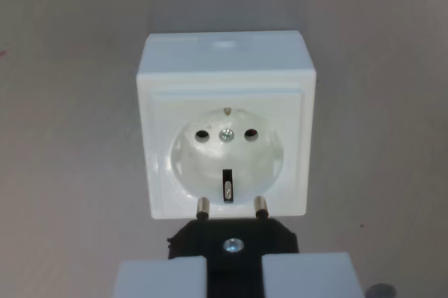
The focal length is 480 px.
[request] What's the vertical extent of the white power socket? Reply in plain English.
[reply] As it sits, the white power socket is 5.3 centimeters tall.
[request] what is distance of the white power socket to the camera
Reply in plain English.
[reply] Measured from the camera, the white power socket is 18.1 centimeters away.
